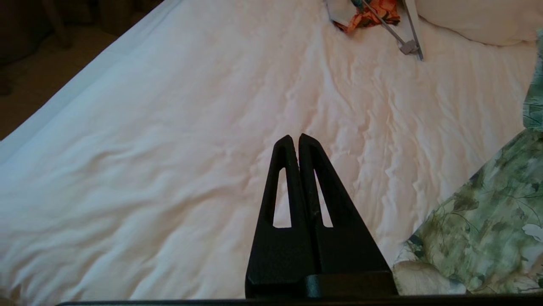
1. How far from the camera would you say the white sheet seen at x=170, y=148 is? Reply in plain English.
It's 458mm away.
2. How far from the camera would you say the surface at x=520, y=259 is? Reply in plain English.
It's 472mm away.
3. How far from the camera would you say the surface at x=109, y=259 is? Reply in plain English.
It's 358mm away.
